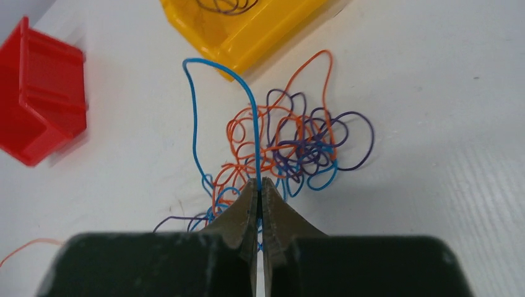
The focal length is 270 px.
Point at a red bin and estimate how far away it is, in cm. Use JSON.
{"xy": [43, 96], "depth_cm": 34.7}
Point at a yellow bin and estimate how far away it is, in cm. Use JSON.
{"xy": [234, 39], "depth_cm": 21.3}
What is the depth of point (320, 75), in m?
0.220
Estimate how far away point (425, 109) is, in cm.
17.8
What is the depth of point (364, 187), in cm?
19.1
